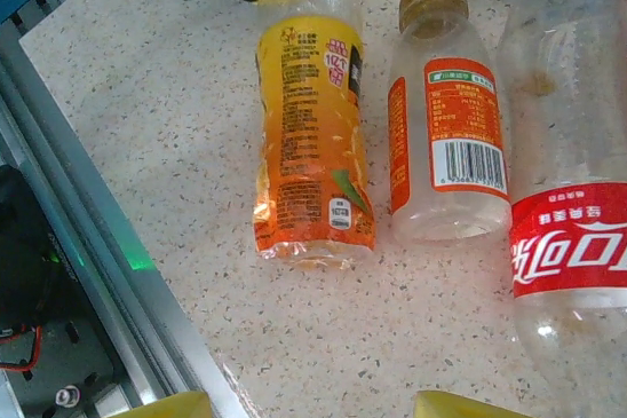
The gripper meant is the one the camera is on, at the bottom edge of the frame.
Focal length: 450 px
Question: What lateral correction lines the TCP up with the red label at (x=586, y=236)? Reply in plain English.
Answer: Close to 116 millimetres to the right.

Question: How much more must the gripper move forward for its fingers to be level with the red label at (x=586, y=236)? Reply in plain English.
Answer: 101 millimetres.

